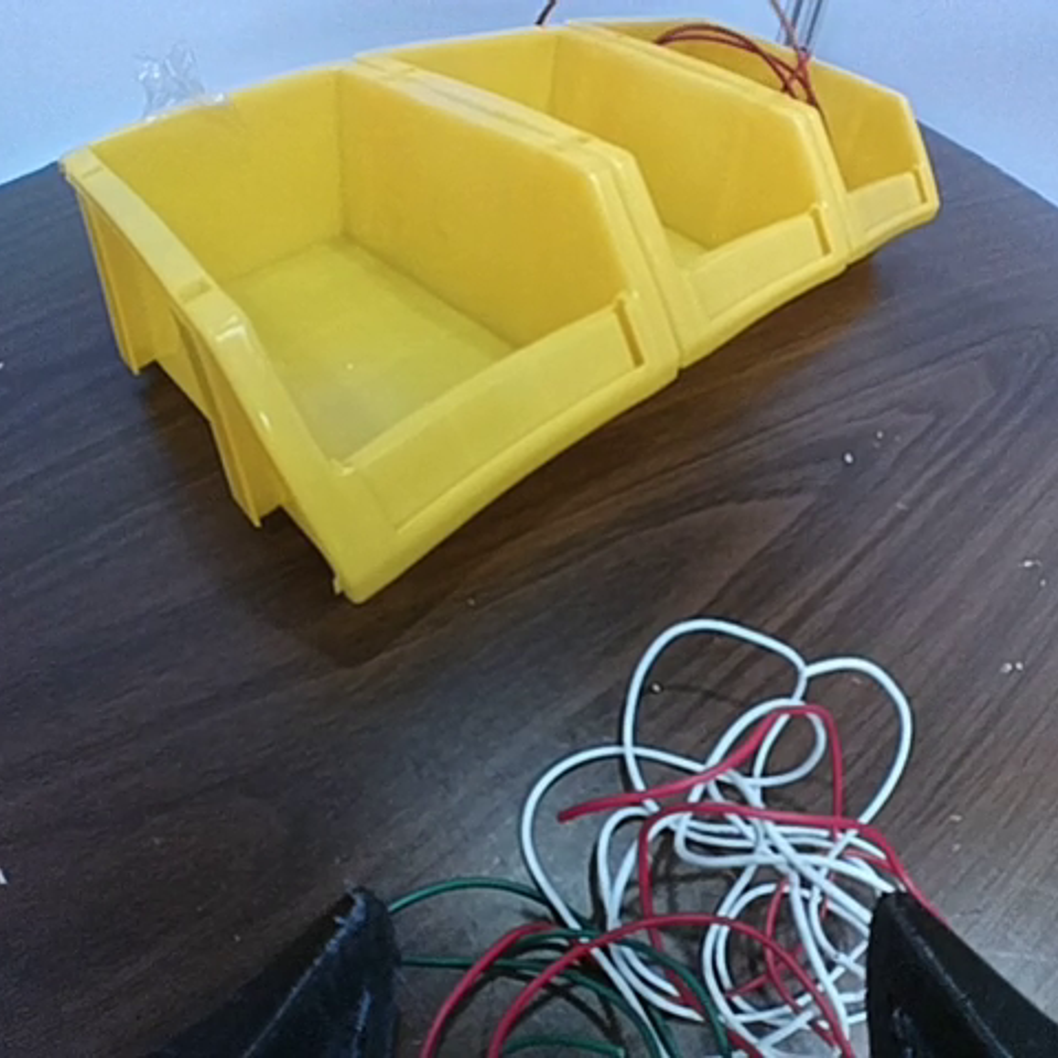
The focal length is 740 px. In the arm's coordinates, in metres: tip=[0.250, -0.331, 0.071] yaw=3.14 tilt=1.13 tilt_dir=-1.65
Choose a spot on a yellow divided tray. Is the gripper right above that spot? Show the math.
Yellow divided tray: at (411, 265)
Going straight down, the gripper lands at: (586, 977)
Offset right in the image ≈ -0.078 m
Offset up in the image ≈ 0.229 m
Image right, in the arm's axes = (cos(yaw), sin(yaw)) = (cos(3.14), sin(3.14)) = (-1.000, 0.002)
Image up, in the arm's axes = (-sin(yaw), cos(yaw)) = (-0.002, -1.000)
Move = offset right × image right + offset up × image up = -0.078 × (-1.000, 0.002) + 0.229 × (-0.002, -1.000) = (0.078, -0.229) m
Goal = tip + move = (0.250, -0.331) + (0.078, -0.229) = (0.328, -0.560) m
Distance to move = √(0.078² + (-0.229)²) = 0.242 m
Lined up (within 0.02 m)? 0.242 ≥ 0.02, so no
